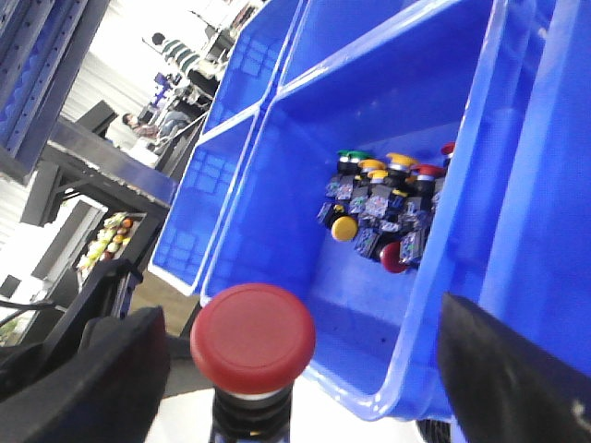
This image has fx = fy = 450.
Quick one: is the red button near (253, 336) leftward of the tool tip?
yes
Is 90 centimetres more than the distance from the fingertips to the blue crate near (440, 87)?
yes
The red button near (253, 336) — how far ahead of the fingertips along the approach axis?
0.021 metres
